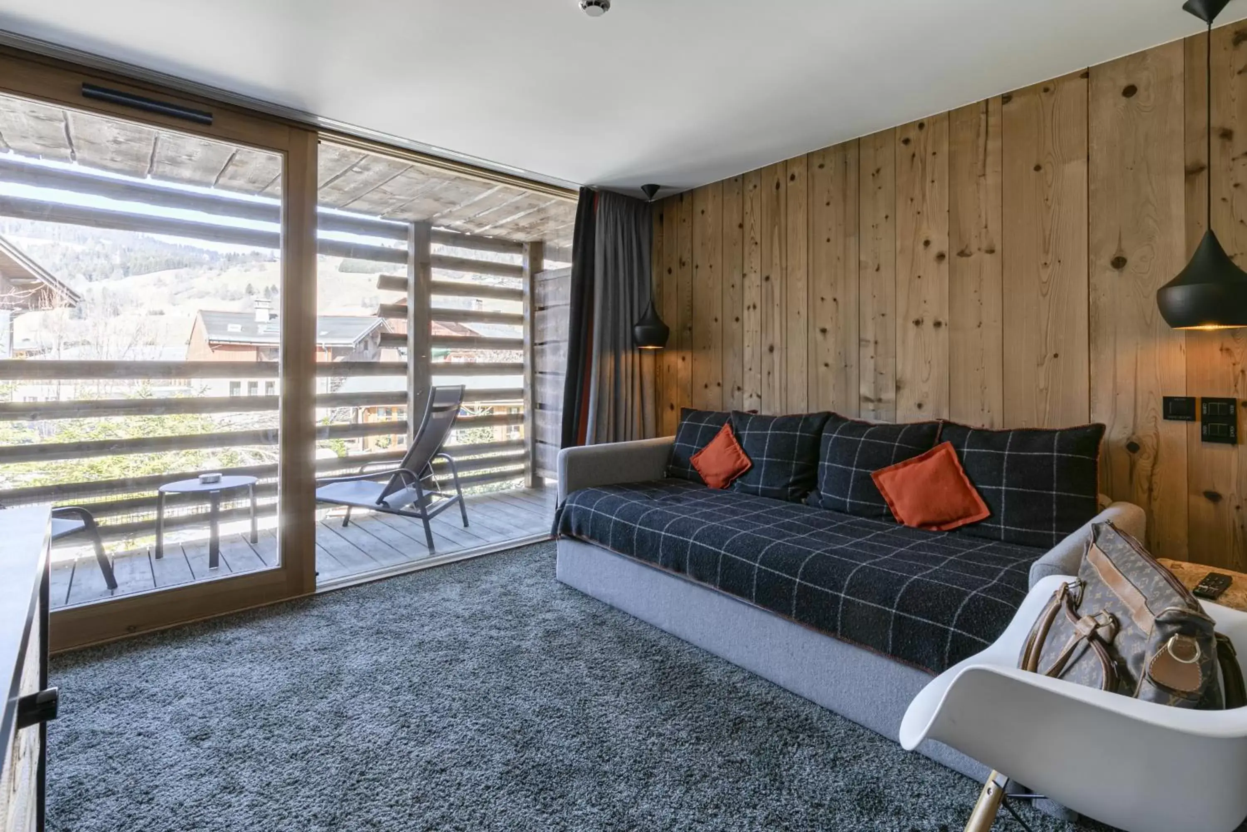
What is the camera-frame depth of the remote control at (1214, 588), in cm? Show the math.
Edges: (1199, 598), (1225, 574)
Physical size across the line of sight ≈ 9.8 cm
Apparent size = √((1225 - 1199)² + (598 - 574)²) = 35 px
Focal length ≈ 600 px
Depth = focal length × physical size / apparent size = 600 × 9.8 / 35 = 168.0 cm
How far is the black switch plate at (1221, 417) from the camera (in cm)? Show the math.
Edges: (1219, 397), (1219, 443)
Physical size across the line of sight ≈ 16.2 cm
Apparent size = 443 - 397 = 46 px
Depth = focal length × physical size / apparent size = 600 × 16.2 / 46 = 211.3 cm
